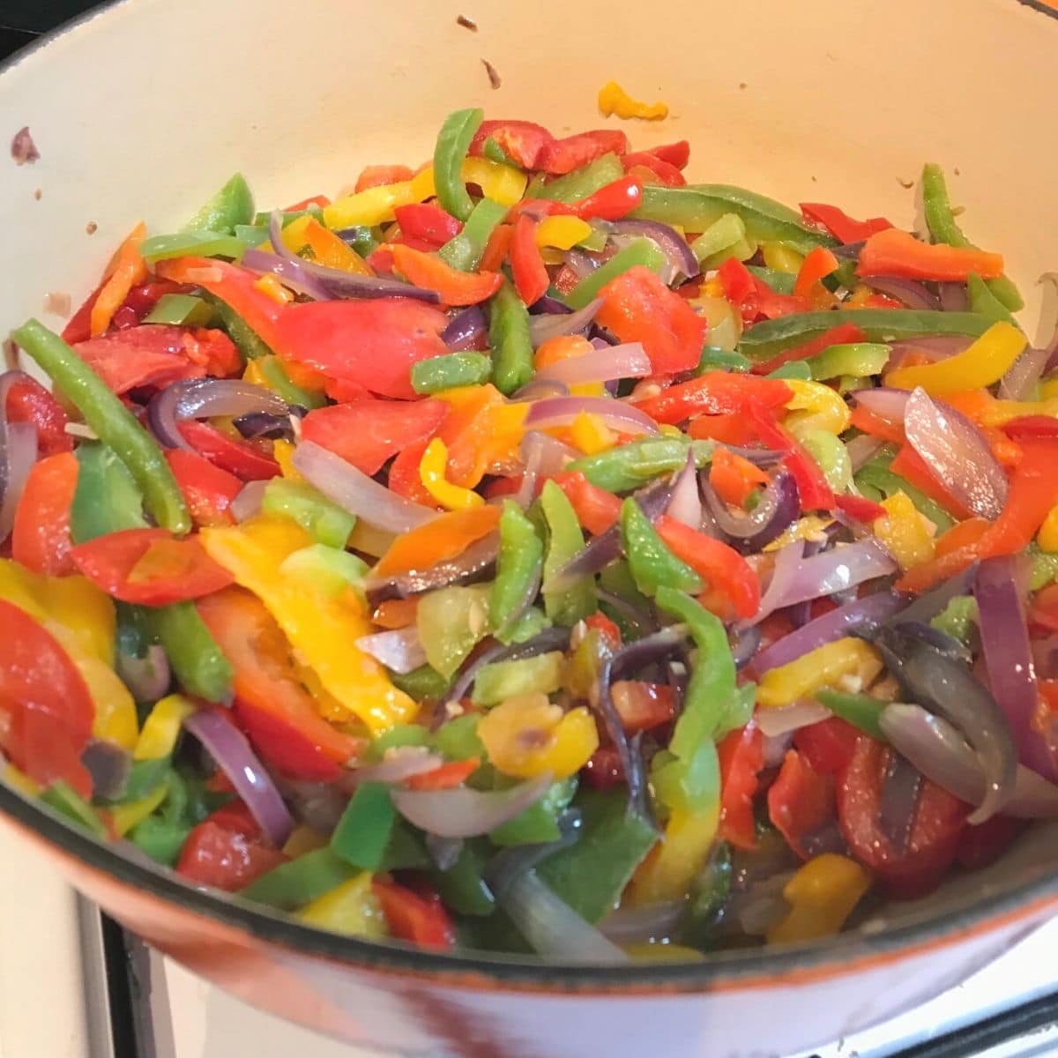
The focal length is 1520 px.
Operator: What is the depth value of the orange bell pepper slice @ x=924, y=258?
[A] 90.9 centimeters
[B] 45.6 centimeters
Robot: [B] 45.6 centimeters
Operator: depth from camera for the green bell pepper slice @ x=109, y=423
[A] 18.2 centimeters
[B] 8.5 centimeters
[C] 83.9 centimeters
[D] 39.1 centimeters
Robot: [D] 39.1 centimeters
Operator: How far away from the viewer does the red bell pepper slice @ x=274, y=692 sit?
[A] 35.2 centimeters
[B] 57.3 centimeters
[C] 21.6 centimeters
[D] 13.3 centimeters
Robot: [A] 35.2 centimeters
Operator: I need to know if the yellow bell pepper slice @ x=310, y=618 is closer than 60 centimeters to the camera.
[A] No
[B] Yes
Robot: [B] Yes
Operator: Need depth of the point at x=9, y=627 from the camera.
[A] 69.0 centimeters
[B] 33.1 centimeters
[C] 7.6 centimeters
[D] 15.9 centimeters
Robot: [B] 33.1 centimeters
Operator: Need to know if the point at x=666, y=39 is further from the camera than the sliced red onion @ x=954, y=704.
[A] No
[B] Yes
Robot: [B] Yes
